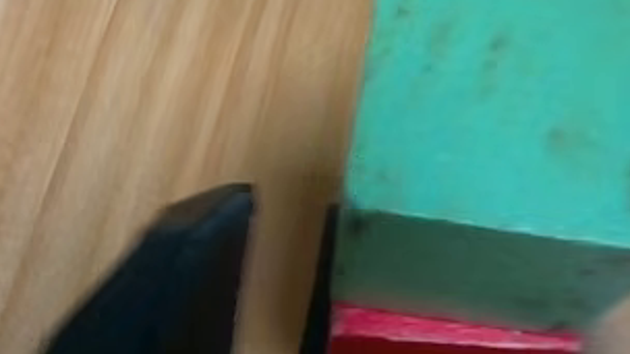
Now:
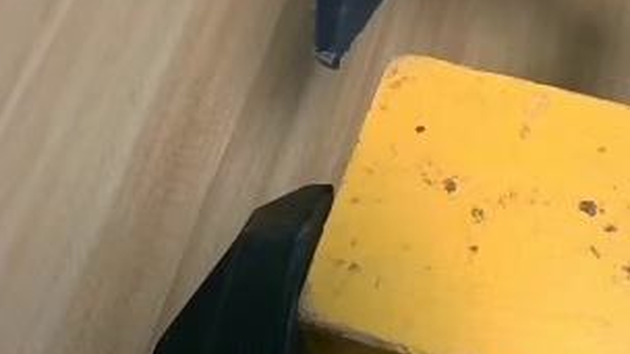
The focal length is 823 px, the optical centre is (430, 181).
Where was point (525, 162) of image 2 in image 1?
moved
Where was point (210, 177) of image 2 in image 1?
[104, 22]
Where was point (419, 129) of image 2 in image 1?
moved
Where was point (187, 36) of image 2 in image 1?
out of view
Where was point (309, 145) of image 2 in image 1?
out of view
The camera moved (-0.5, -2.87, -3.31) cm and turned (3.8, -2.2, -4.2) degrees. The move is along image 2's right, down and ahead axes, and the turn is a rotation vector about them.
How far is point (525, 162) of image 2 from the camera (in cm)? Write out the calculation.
Same point in image 1: it moved, so can't triangulate
Estimated depth ≈ 9.9 cm
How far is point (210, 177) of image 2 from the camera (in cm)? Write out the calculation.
Same point in image 1: (104, 22)
Lens distortion: small
With the camera's turn undone = (104, 22) rotated by (-3.8, 2.2, 4.2) degrees = (154, 58)
Disparity in y = 58 - 177 = -119 px
Pixels from centre = 58 - 181 = -123 px
Depth = (focal length × move down - pixels from centre × move ahead) / disparity = (823 × (-2.87) - (-123) × (-3.31)) / (-119) = (-2362.01 - 407.13) / (-119) = -2769.14 / (-119) = 23.3 cm
